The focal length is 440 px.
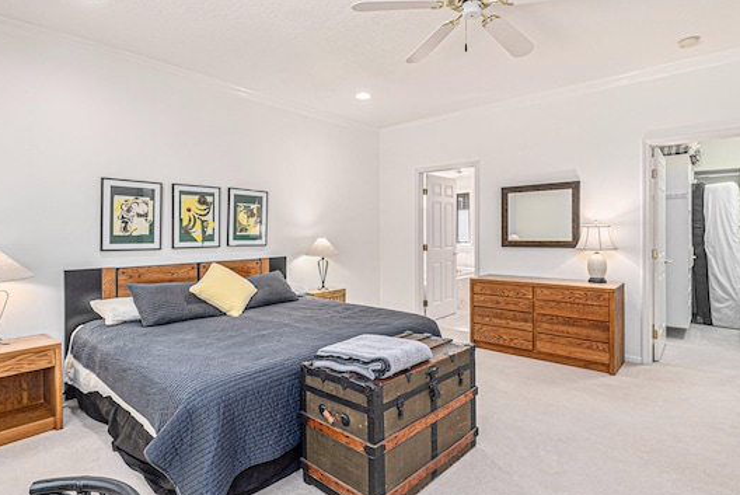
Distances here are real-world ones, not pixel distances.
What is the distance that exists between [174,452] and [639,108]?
14.7 feet

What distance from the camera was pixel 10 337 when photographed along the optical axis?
3.17 meters

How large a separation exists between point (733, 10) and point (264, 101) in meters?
4.02

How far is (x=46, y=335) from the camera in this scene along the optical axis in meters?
3.24

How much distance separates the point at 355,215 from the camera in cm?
580

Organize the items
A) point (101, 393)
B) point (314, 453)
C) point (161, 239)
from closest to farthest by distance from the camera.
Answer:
point (314, 453), point (101, 393), point (161, 239)

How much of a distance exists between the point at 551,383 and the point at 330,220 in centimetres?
306

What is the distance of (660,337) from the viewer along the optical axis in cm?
440

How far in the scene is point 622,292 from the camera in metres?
4.07

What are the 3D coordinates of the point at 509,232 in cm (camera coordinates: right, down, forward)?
(157, -18, 489)

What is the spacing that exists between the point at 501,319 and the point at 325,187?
2.56m

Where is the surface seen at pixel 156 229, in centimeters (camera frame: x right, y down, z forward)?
(-185, -16, 387)

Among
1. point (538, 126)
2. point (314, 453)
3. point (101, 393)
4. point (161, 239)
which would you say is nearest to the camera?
point (314, 453)

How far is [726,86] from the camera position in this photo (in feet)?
11.6

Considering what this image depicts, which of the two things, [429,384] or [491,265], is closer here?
[429,384]

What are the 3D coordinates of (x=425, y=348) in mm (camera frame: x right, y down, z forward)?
(295, 530, 2338)

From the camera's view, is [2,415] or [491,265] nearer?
[2,415]

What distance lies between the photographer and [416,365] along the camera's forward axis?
2.27 meters

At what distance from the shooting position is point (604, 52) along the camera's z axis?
11.4 ft

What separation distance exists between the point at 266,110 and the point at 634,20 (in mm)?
3440

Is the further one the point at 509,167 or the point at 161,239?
the point at 509,167

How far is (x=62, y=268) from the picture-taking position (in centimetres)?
339

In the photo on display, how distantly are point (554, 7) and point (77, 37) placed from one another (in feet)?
11.4
